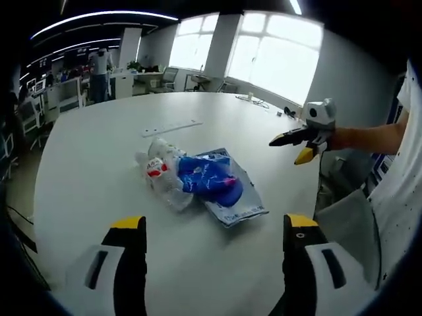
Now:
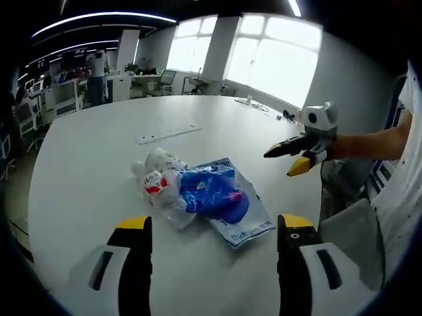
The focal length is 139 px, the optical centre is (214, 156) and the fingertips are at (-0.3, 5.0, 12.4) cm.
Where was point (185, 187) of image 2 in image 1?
[183, 171]
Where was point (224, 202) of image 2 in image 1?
[218, 186]
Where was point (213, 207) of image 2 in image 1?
[208, 189]
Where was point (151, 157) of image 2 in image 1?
[154, 146]
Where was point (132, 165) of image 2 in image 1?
[136, 154]
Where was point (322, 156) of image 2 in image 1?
[323, 147]
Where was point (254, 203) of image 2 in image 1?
[248, 189]
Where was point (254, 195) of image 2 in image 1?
[248, 182]
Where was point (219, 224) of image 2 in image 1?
[213, 206]
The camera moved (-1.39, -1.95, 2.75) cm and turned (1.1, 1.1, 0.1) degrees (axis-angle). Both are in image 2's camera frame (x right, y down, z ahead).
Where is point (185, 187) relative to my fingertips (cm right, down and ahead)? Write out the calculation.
Same point in image 1: (183, 171)
Lens distortion: too large to triangulate
Depth ≈ 21.8 cm
Right of the camera ≈ -4.7 cm
Down from the camera ≈ 5.1 cm
Offset = (right, down, depth) - fingertips = (-4.7, 5.1, 21.8) - (-0.3, 5.0, 12.4) = (-4.4, 0.1, 9.4) cm
Between the fingers? no
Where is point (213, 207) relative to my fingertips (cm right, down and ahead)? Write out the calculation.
Same point in image 1: (208, 189)
Lens distortion: too large to triangulate
Depth ≈ 22.2 cm
Right of the camera ≈ -0.1 cm
Down from the camera ≈ 8.4 cm
Offset = (right, down, depth) - fingertips = (-0.1, 8.4, 22.2) - (-0.3, 5.0, 12.4) = (0.2, 3.4, 9.8) cm
Between the fingers? no
